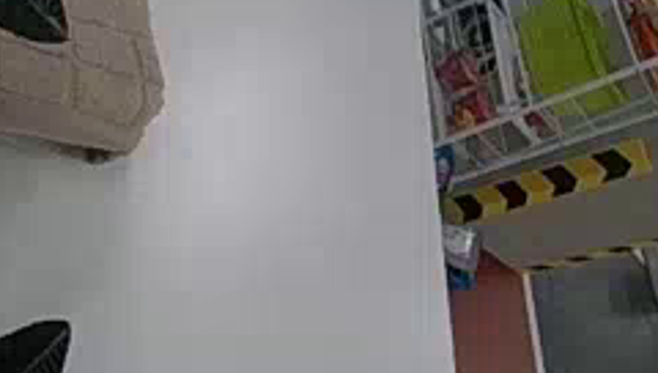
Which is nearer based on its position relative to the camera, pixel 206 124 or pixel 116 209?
pixel 116 209

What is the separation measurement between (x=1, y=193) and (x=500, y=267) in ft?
10.17

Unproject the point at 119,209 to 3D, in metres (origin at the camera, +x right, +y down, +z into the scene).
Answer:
(-0.104, 0.011, 0.289)

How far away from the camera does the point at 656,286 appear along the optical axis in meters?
6.19

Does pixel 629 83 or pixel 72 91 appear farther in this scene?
pixel 629 83

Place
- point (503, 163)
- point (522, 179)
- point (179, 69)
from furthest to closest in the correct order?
1. point (522, 179)
2. point (503, 163)
3. point (179, 69)

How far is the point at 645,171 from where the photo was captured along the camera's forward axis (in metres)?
2.18

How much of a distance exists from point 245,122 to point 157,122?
0.07m

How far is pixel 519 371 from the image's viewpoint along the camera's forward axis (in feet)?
9.68

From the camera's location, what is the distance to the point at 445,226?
2.36 meters

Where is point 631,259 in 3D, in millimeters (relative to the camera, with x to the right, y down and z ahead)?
(2831, 679, 5712)

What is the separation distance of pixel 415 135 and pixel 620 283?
5111 mm

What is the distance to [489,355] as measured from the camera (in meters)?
2.74

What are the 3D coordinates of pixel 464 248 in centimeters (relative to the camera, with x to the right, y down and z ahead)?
(51.5, 23.5, 231.1)

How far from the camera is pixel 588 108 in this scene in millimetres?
1709

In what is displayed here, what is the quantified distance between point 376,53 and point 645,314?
5.74m

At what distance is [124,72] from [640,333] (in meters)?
5.64

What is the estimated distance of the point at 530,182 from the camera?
7.754ft

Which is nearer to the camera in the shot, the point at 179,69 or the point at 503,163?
the point at 179,69

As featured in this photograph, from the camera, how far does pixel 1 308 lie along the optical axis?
0.756 feet

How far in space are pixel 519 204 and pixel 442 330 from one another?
2014 millimetres

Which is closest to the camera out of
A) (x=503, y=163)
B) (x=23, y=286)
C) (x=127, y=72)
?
(x=23, y=286)

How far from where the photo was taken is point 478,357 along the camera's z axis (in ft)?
8.67
